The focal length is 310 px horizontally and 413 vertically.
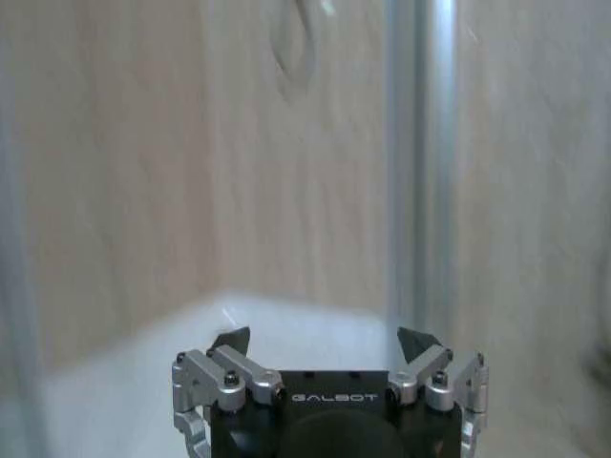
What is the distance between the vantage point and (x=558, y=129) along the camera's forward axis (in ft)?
2.259

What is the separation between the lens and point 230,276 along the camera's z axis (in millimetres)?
967

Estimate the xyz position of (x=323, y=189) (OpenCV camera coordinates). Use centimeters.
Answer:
(3.4, -8.7, 82.2)

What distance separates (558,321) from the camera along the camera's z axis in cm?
74.3

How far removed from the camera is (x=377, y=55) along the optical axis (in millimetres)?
747

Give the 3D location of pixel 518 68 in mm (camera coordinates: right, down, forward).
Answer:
(457, -271, 678)

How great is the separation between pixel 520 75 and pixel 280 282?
697mm

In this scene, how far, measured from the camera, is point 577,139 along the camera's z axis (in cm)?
69.2

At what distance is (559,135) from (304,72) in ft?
1.984

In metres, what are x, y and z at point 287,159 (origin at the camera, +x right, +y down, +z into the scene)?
(-0.061, -0.151, 0.850)

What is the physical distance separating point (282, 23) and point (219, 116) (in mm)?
272

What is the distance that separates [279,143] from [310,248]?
0.764 feet

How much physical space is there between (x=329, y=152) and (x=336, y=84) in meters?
0.128

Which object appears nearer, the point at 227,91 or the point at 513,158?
the point at 513,158

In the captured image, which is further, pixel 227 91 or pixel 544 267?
pixel 227 91

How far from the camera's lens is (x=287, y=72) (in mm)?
827

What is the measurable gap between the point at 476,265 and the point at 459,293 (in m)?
0.067

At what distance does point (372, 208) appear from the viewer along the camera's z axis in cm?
77.8

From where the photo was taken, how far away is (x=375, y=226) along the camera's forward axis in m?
0.779

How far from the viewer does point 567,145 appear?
69.3 cm
